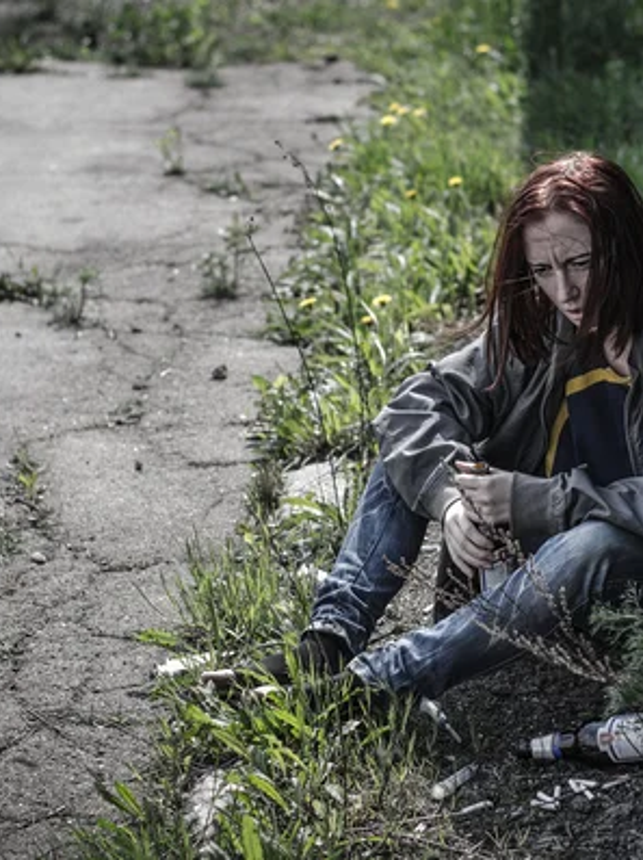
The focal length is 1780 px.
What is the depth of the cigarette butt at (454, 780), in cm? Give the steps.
Edges: (430, 798), (478, 768)
Real span ~ 11.0 cm
Span in the image = sqrt((478 - 430)**2 + (798 - 768)**2) = 57 px
Depth = focal length * real span / span in the image = 1780 * 11.0 / 57 = 343.5 cm
